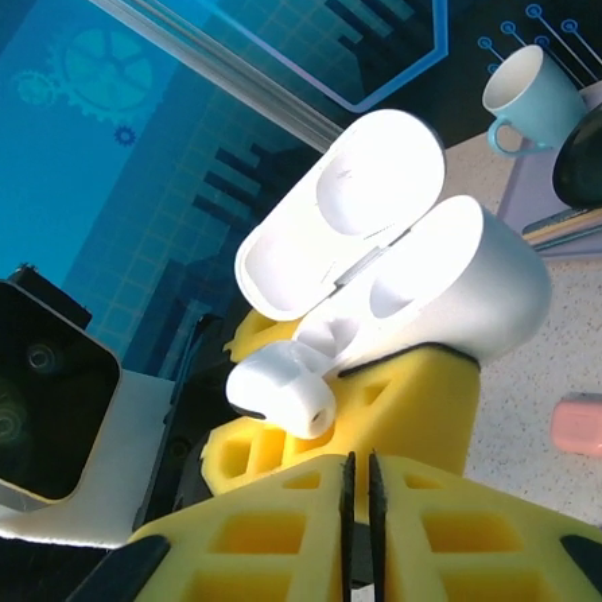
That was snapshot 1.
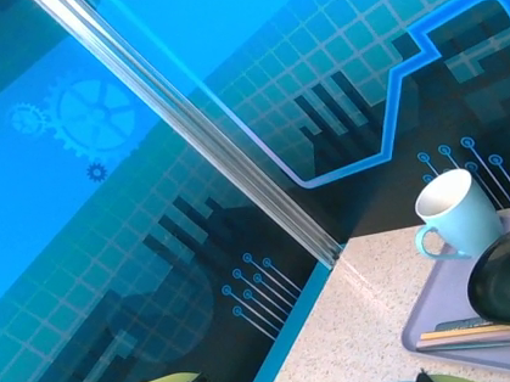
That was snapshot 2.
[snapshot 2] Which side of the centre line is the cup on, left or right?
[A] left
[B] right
B
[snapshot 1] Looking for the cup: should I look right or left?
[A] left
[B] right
B
